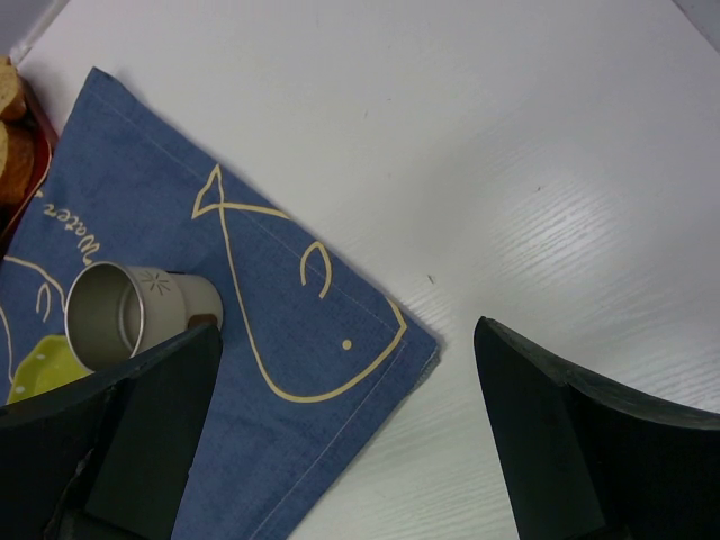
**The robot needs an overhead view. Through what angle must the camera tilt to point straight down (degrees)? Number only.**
25

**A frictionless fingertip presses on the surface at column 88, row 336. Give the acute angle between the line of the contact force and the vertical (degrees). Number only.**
83

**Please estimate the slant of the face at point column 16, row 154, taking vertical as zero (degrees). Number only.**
18

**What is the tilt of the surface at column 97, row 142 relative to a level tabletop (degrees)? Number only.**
8

